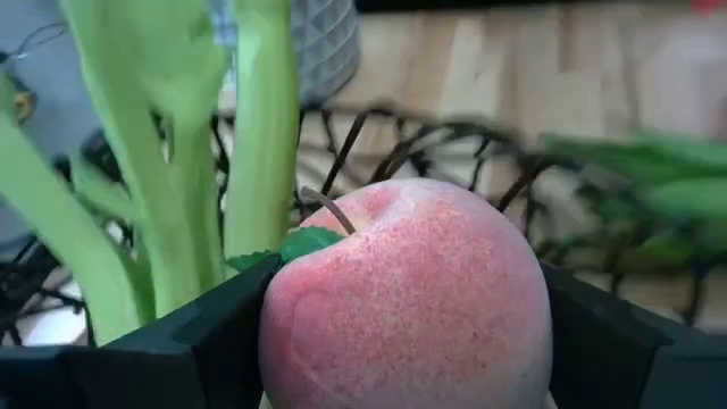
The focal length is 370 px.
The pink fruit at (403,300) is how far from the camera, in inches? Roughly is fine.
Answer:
Looks like 3 inches.
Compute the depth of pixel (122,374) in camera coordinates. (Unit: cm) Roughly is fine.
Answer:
Maybe 4 centimeters.
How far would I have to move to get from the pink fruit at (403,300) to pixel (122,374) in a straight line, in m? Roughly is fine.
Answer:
Roughly 0.05 meters.
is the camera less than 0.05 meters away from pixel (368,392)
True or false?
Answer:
false
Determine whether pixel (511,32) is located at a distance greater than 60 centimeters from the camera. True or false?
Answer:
false
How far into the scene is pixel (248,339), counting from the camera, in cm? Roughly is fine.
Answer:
Roughly 8 centimeters.
